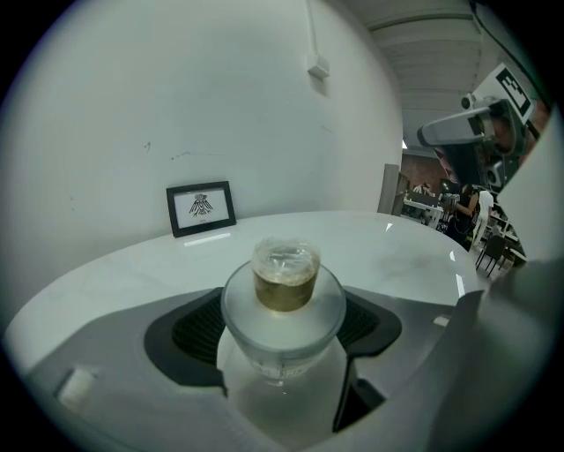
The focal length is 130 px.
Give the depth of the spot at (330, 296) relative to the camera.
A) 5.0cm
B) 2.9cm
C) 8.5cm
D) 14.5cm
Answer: C
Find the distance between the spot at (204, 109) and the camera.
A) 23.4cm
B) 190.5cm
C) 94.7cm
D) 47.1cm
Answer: A
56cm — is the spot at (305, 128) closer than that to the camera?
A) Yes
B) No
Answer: A
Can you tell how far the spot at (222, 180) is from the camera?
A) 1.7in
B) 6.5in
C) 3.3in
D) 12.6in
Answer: D
